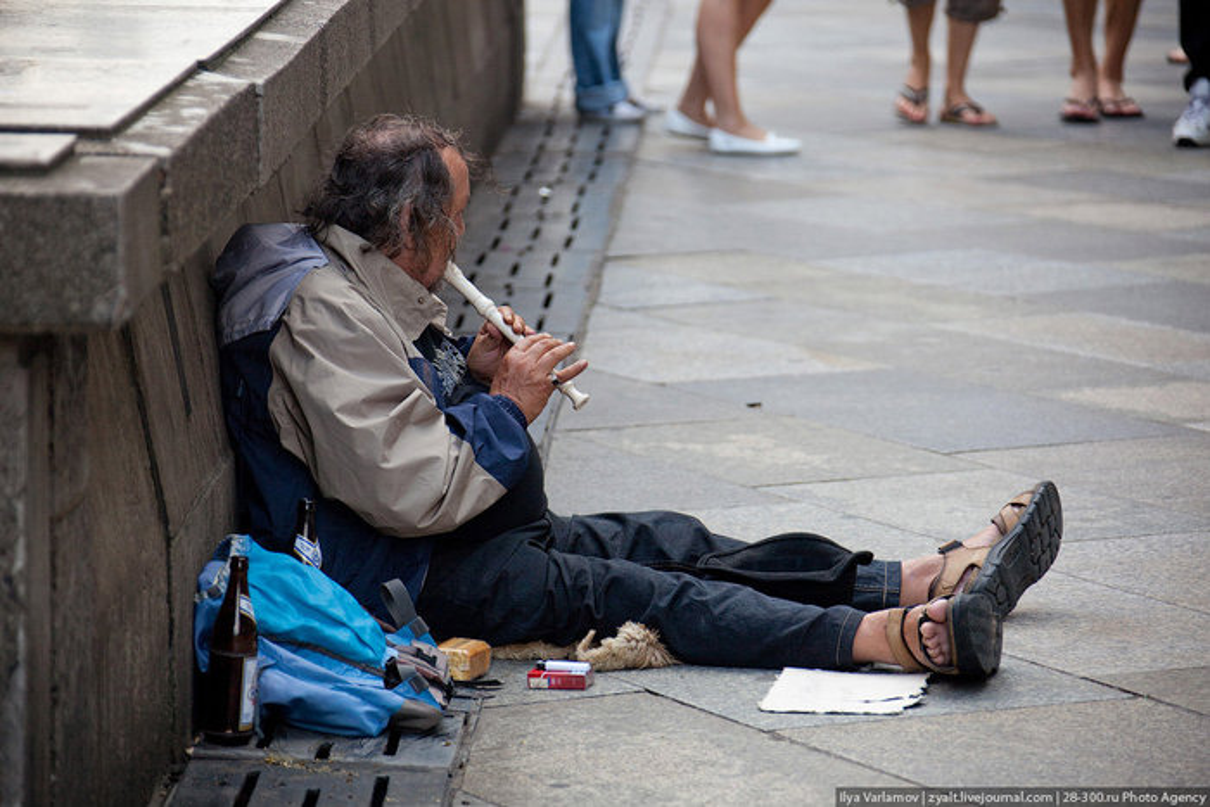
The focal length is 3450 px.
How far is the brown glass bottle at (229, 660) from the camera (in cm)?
569.5
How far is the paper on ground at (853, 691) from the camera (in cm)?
632.8
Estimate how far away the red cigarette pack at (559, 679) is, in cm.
645.7
